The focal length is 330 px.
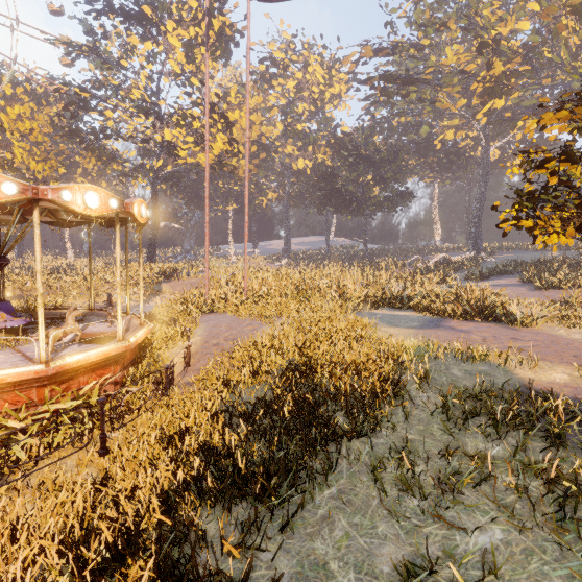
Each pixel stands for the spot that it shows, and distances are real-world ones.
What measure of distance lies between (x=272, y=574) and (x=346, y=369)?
4.47 meters

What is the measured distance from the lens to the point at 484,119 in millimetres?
32106

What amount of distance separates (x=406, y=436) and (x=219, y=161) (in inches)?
1447

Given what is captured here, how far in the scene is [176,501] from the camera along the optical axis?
4.86m

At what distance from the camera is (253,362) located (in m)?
8.86

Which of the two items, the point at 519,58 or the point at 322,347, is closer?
the point at 322,347

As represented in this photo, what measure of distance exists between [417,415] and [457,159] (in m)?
49.1

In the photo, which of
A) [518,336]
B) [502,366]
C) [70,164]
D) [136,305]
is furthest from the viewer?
[70,164]

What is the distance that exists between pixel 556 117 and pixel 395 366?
241 inches

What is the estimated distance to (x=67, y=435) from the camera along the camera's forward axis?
7.35 metres

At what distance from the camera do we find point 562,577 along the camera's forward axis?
3.09 metres

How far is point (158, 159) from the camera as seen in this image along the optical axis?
38.0m

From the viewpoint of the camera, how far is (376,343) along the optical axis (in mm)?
9103

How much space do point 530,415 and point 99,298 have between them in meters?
27.8

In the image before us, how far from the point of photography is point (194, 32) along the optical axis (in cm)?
3312

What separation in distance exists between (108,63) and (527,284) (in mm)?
40744

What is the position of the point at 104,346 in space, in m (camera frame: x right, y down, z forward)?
(-4.50, 1.34, 7.91)

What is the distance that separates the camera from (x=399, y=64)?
60.2 m

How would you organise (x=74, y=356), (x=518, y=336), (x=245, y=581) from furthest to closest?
(x=518, y=336) > (x=74, y=356) > (x=245, y=581)

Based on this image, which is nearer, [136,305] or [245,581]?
[245,581]

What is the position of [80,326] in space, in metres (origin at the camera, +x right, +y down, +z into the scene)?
(-6.65, 1.13, 10.30)

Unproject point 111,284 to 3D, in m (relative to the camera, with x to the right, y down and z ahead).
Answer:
(-15.59, -0.61, 28.21)

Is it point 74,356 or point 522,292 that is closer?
point 74,356
